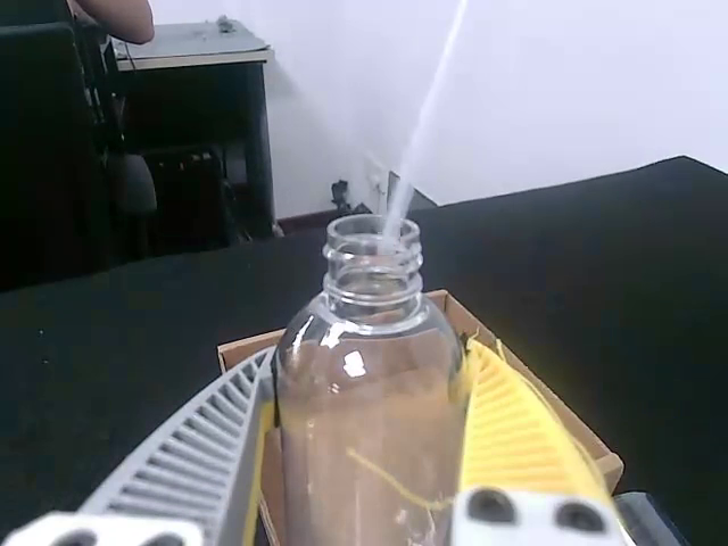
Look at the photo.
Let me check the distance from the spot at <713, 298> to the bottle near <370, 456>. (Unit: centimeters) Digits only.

48.4

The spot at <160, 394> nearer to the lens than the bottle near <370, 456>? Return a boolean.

False

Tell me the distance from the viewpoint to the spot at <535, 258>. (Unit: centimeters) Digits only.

52.8

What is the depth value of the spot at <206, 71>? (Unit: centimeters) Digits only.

162.1

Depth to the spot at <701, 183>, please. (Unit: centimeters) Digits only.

69.2

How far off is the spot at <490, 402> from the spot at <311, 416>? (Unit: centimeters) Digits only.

3.7

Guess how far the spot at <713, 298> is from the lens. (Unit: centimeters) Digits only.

46.8

